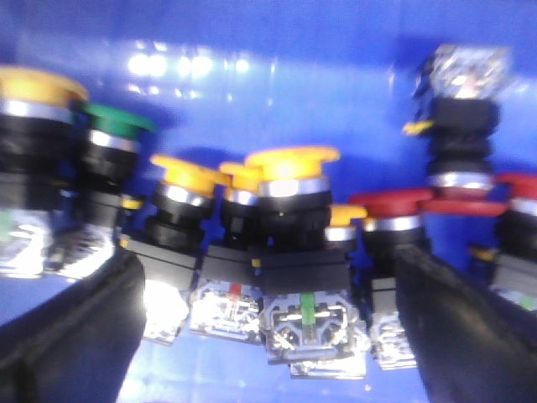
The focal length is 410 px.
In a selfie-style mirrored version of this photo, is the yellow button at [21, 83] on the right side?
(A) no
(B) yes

B

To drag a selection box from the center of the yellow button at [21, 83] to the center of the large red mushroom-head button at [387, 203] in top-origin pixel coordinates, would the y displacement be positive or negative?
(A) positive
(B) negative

A

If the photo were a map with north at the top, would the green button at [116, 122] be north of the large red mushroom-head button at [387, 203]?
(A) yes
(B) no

A

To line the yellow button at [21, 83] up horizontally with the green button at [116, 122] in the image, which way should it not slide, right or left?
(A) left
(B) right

A

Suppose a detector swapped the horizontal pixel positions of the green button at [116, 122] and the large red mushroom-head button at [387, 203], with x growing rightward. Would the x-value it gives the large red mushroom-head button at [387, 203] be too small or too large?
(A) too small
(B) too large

A

